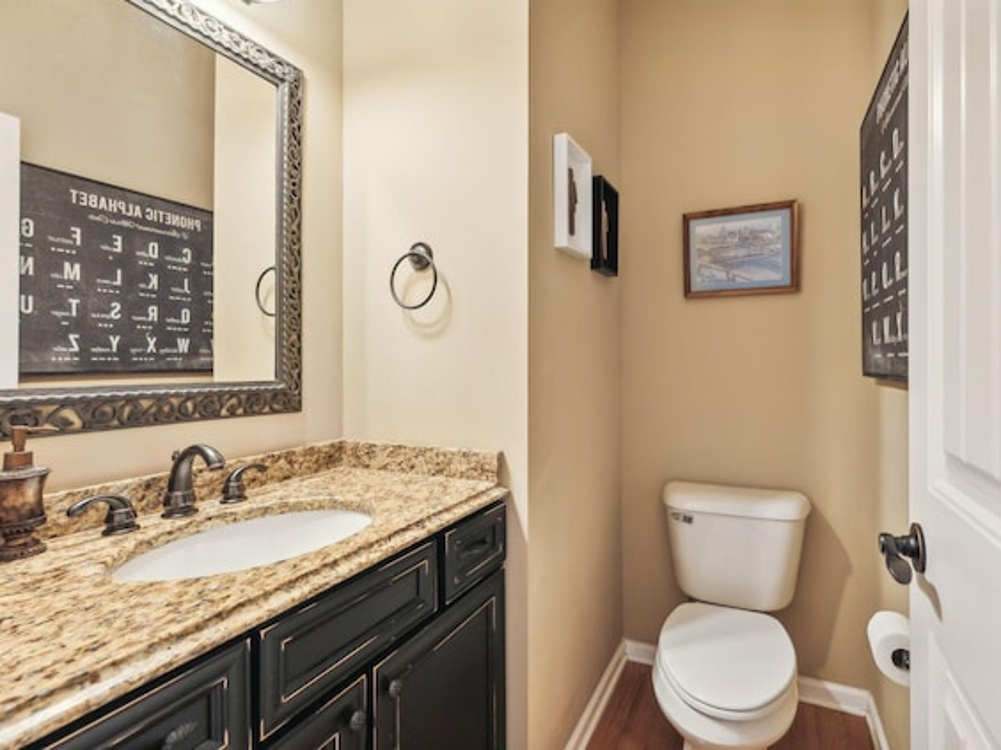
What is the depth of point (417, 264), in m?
1.375
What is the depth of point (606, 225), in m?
1.761
